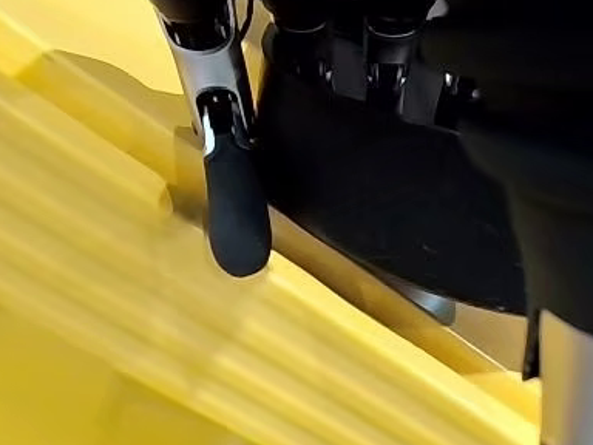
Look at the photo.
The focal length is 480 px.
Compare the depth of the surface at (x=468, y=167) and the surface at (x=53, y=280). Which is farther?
The surface at (x=53, y=280) lies farther out.

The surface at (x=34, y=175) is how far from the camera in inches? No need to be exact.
That's 5 in.

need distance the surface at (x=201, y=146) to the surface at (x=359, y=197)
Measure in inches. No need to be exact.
I'd say 2 in.

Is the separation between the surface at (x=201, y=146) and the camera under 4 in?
No

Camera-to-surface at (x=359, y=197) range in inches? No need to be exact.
5 in or so.

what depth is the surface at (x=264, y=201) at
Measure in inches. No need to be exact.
The camera is 5 in from the surface at (x=264, y=201).

